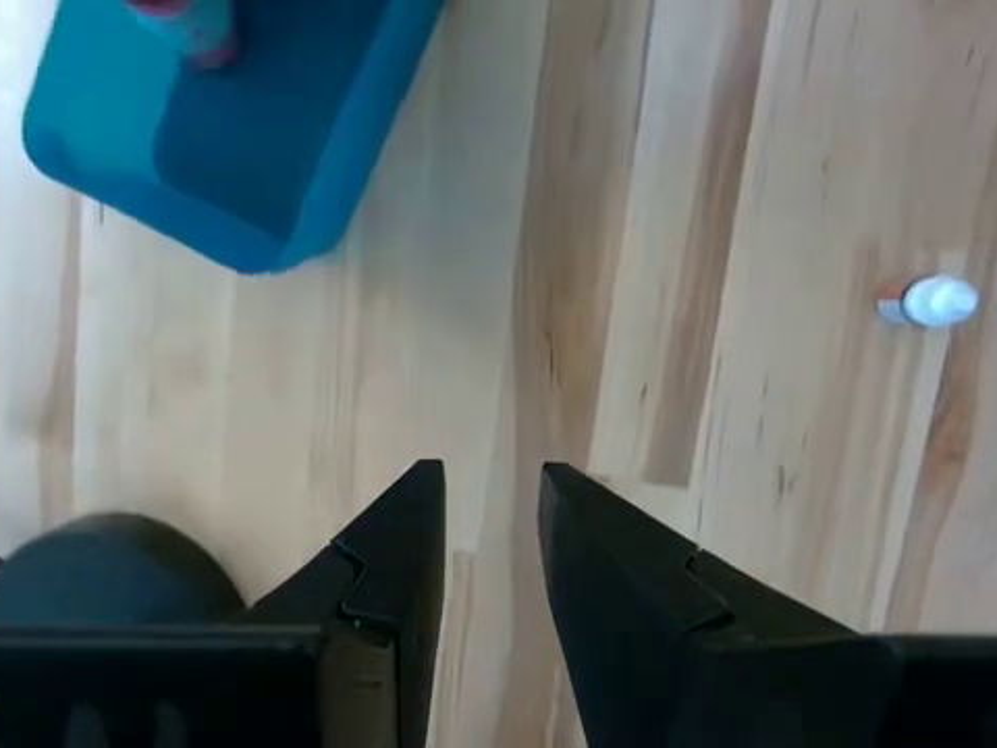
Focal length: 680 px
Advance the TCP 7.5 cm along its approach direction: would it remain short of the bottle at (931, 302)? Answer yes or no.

Yes.

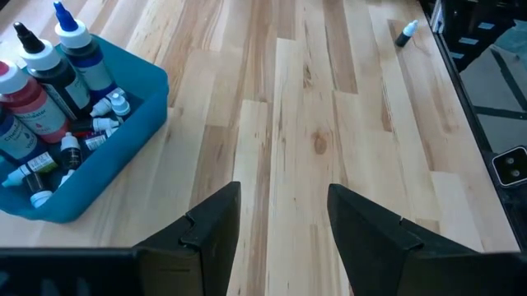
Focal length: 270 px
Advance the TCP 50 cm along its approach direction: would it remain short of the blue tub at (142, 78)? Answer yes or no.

No.

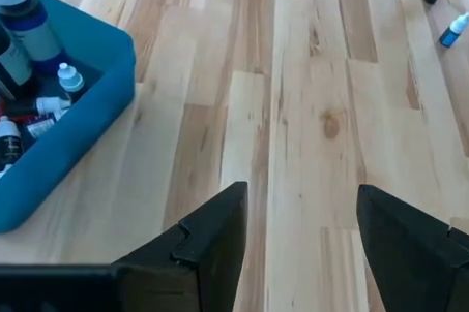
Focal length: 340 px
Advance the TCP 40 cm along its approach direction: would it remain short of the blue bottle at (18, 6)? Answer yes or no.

No.

